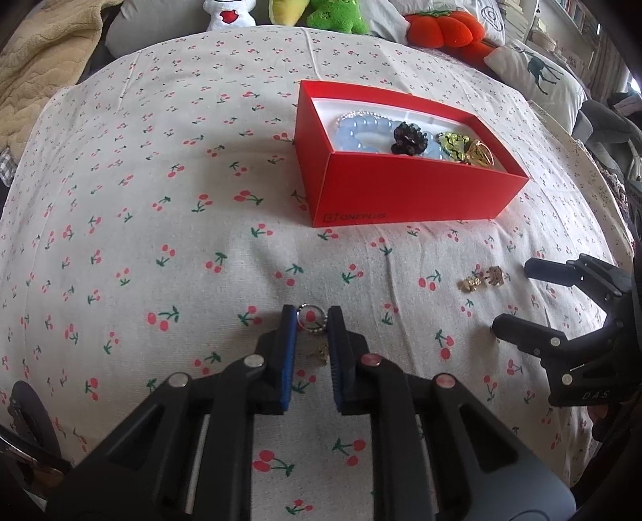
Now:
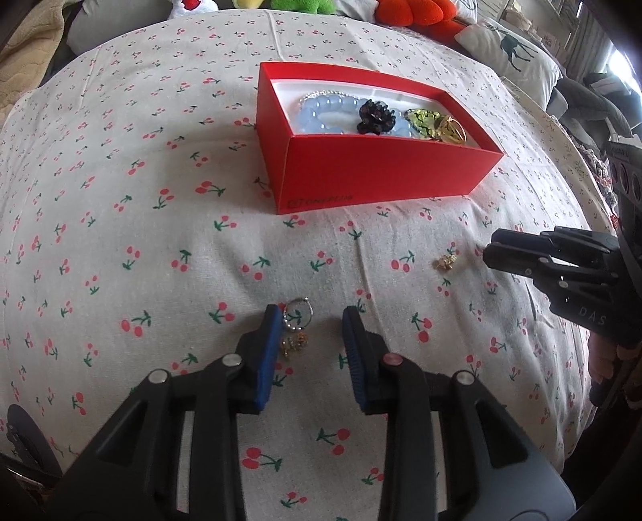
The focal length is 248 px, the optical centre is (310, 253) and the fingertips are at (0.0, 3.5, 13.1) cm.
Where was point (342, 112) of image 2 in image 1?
[377, 132]
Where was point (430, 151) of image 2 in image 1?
[459, 174]
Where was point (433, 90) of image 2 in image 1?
[463, 114]
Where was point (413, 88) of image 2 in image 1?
[444, 112]
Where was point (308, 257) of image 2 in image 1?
[340, 268]
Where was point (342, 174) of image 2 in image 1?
[377, 192]
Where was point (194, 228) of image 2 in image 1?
[230, 233]
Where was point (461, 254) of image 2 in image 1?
[485, 276]
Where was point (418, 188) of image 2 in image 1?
[447, 210]
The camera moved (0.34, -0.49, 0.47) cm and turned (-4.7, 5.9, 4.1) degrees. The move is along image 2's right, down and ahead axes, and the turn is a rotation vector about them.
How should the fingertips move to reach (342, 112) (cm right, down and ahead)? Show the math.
Match in image 1: (377, 132)
Lens distortion: too large to triangulate
Depth ≈ 14.4 cm
Right of the camera ≈ 2.1 cm
Down from the camera ≈ -9.4 cm
Offset = (right, down, depth) - fingertips = (2.1, -9.4, 14.4) - (0.0, 3.5, 13.1) = (2.1, -12.9, 1.3) cm
Is that point where the fingertips would close? no
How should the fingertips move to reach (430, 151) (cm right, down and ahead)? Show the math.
Match in image 1: (459, 174)
Lens distortion: too large to triangulate
Depth ≈ 12.3 cm
Right of the camera ≈ 7.0 cm
Down from the camera ≈ -5.9 cm
Offset = (right, down, depth) - fingertips = (7.0, -5.9, 12.3) - (0.0, 3.5, 13.1) = (7.0, -9.4, -0.8) cm
Is that point where the fingertips would close? no
